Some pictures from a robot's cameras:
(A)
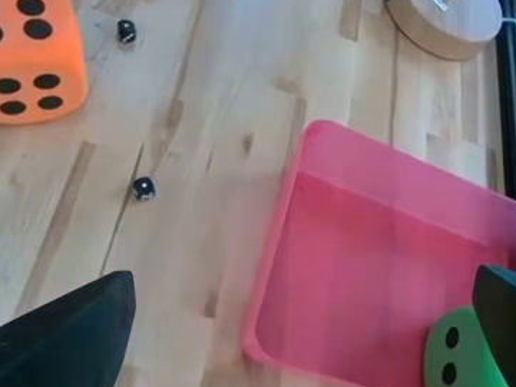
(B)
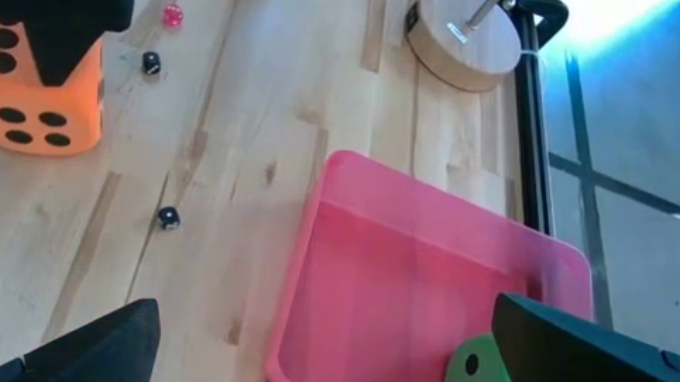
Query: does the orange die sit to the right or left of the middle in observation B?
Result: Left.
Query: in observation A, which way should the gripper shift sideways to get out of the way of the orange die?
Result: Right.
